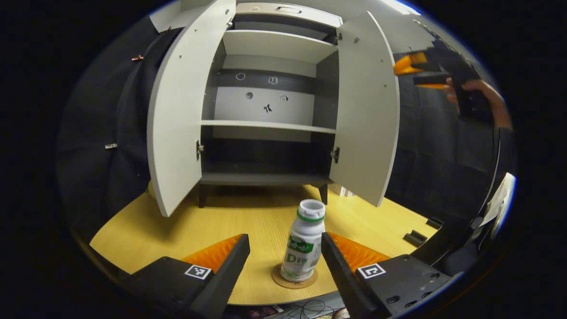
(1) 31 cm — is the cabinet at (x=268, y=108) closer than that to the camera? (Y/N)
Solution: N.
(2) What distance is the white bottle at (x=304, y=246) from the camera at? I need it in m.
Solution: It's roughly 0.187 m from the lens.
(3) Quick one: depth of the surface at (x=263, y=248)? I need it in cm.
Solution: 34.2 cm from the camera.
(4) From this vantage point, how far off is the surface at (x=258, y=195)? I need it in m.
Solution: About 0.664 m.
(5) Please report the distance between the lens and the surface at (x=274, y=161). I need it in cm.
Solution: 78.2 cm or so.
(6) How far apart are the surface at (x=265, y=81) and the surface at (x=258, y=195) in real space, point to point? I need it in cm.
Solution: Looks like 64.7 cm.
